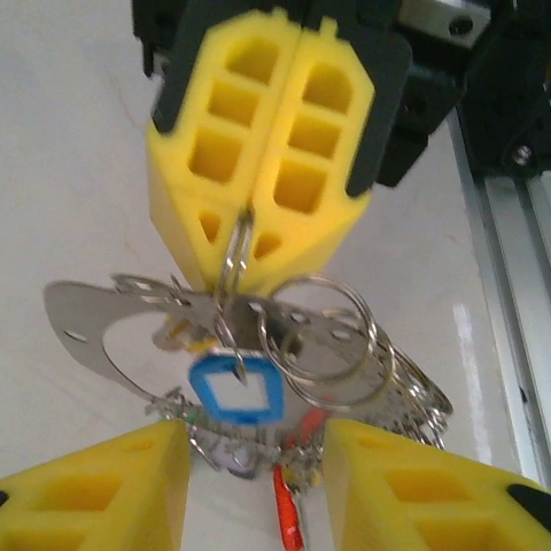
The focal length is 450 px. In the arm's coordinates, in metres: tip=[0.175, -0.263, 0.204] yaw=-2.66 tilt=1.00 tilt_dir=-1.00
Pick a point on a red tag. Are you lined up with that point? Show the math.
Red tag: at (288, 511)
Where the gripper would land if lowered vertically: (302, 507)
Gap right in the picture ≈ -0.007 m
Gap up in the picture ≈ -0.002 m
Picture right, in the arm's axes = (cos(yaw), sin(yaw)) = (cos(-2.66), sin(-2.66)) = (-0.886, -0.463)
Picture up, in the arm's axes = (-sin(yaw), cos(yaw)) = (0.463, -0.886)
Move = gap right × picture right + gap up × picture up = -0.007 × (-0.886, -0.463) + (-0.002) × (0.463, -0.886) = (0.005, 0.005) m
Goal = tip + move = (0.175, -0.263) + (0.005, 0.005) = (0.180, -0.258) m
Distance to move = √(0.005² + 0.005²) = 0.007 m
Lined up (within 0.02 m)? 0.007 < 0.02, so yes
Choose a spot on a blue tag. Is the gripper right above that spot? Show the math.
Blue tag: at (237, 390)
Where the gripper would land if lowered vertically: (302, 507)
Gap right in the picture ≈ -0.008 m
Gap up in the picture ≈ 0.018 m
Picture right, in the arm's axes = (cos(yaw), sin(yaw)) = (cos(-2.66), sin(-2.66)) = (-0.886, -0.463)
Picture up, in the arm's axes = (-sin(yaw), cos(yaw)) = (0.463, -0.886)
Move = gap right × picture right + gap up × picture up = -0.008 × (-0.886, -0.463) + 0.018 × (0.463, -0.886) = (0.015, -0.012) m
Goal = tip + move = (0.175, -0.263) + (0.015, -0.012) = (0.190, -0.275) m
Distance to move = √(0.015² + (-0.012)²) = 0.019 m
Lined up (within 0.02 m)? 0.019 < 0.02, so yes
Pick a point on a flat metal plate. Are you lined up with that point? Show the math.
Flat metal plate: at (94, 327)
Where the gripper would land if lowered vertically: (302, 507)
Gap right in the picture ≈ -0.044 m
Gap up in the picture ≈ 0.031 m
Picture right, in the arm's axes = (cos(yaw), sin(yaw)) = (cos(-2.66), sin(-2.66)) = (-0.886, -0.463)
Picture up, in the arm's axes = (-sin(yaw), cos(yaw)) = (0.463, -0.886)
Move = gap right × picture right + gap up × picture up = -0.044 × (-0.886, -0.463) + 0.031 × (0.463, -0.886) = (0.053, -0.007) m
Goal = tip + move = (0.175, -0.263) + (0.053, -0.007) = (0.228, -0.270) m
Distance to move = √(0.053² + (-0.007)²) = 0.053 m
Lined up (within 0.02 m)? 0.053 ≥ 0.02, so no
